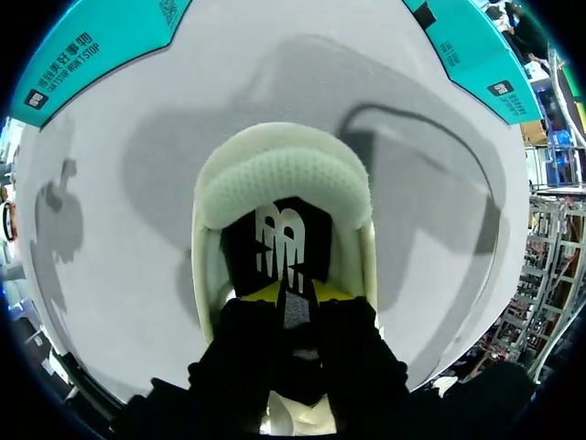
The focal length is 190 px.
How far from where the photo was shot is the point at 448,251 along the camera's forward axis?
0.193m

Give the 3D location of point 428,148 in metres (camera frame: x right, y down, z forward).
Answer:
(0.150, -0.071, 0.178)

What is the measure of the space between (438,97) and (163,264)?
14.86 inches

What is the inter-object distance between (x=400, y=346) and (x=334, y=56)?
1.205 ft

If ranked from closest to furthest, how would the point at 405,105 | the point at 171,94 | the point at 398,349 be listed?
1. the point at 171,94
2. the point at 405,105
3. the point at 398,349

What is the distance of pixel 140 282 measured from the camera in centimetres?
13.5

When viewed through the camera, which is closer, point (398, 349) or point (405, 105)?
point (405, 105)

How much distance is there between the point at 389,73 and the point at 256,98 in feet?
0.517

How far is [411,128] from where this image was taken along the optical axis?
0.567 feet

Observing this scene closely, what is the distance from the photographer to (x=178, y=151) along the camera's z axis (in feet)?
0.450

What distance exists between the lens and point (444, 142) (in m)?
0.183

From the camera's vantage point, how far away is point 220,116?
0.464 ft

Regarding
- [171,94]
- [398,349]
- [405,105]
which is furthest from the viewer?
[398,349]

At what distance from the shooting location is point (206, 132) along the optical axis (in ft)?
0.461

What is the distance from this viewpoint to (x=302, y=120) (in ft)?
0.503

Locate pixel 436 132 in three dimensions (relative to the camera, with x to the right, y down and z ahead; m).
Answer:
(0.172, -0.097, 0.180)

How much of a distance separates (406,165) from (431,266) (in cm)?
12.6

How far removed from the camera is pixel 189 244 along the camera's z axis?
0.470 ft

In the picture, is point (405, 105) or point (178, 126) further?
point (405, 105)

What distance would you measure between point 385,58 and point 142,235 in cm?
32.8

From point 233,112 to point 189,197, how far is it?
0.264 feet

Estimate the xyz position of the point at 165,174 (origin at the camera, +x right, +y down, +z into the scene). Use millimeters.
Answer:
(-113, -31, 136)
